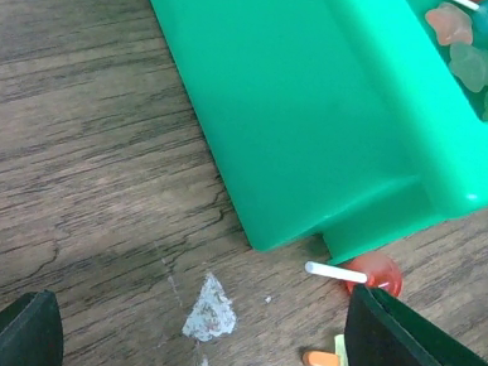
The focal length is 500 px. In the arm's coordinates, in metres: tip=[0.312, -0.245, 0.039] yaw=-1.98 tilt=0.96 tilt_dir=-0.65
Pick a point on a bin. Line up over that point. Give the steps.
Bin: pixel (346, 135)
Where the gripper would land: (167, 336)
Error right in the image ≈ 0.016 m
Error up in the image ≈ 0.028 m
Image right, in the arm's axes = (cos(yaw), sin(yaw)) = (cos(-1.98), sin(-1.98)) = (-0.398, -0.917)
Image up, in the arm's axes = (-sin(yaw), cos(yaw)) = (0.917, -0.398)
Move = error right × image right + error up × image up = 0.016 × (-0.398, -0.917) + 0.028 × (0.917, -0.398) = (0.019, -0.026) m
Goal = tip + move = (0.312, -0.245) + (0.019, -0.026) = (0.331, -0.271) m
Distance to move = √(0.019² + (-0.026)²) = 0.032 m
Already lined up (within 0.02 m)? 0.032 ≥ 0.02, so no
